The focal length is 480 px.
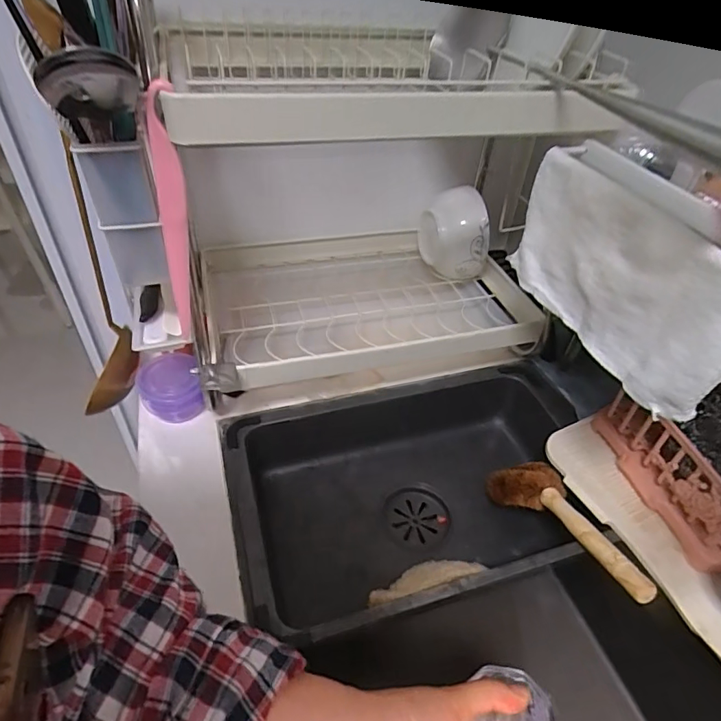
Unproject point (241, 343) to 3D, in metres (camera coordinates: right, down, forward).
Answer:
(-0.142, -0.020, 0.576)

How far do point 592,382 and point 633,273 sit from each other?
0.857 ft

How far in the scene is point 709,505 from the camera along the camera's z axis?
41.5cm

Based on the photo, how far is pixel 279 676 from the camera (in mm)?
279

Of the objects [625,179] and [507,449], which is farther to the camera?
[507,449]

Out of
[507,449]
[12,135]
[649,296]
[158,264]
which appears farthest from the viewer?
[507,449]

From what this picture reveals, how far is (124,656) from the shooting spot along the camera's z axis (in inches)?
10.60

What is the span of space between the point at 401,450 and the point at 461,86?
0.411 metres

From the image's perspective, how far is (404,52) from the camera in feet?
1.525

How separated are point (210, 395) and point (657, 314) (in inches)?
15.80

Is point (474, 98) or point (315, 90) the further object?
point (474, 98)

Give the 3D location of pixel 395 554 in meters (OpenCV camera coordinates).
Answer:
(0.038, 0.215, 0.534)

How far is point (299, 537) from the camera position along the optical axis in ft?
1.768

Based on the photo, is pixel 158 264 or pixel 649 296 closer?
pixel 649 296

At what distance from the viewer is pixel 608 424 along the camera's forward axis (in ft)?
1.756

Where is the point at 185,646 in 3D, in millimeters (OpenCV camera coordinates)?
(-102, 166, 279)

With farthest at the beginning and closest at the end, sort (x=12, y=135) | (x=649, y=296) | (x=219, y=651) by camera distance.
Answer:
(x=12, y=135) > (x=649, y=296) > (x=219, y=651)

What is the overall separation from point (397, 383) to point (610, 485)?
25.6 cm

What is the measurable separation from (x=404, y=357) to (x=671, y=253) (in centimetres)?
27.0

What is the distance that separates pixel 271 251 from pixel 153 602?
1.417 feet

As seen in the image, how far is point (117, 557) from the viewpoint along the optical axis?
0.292 metres

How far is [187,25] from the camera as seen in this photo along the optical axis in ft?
1.222

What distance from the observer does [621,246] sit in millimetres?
349
